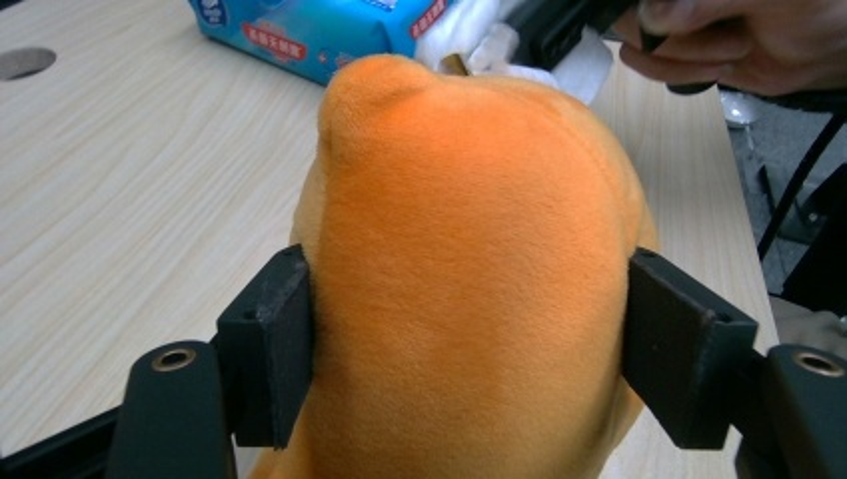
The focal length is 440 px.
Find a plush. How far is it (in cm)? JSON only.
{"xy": [474, 222], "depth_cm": 7.3}
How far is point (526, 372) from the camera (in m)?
0.07
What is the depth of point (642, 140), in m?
0.29
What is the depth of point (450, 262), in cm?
7.3
